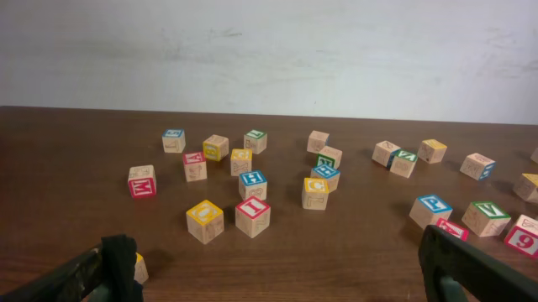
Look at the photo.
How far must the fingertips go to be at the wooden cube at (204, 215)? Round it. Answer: around 22 centimeters
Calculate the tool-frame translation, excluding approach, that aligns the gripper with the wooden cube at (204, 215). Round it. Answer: 7 centimeters to the left, 12 centimeters down
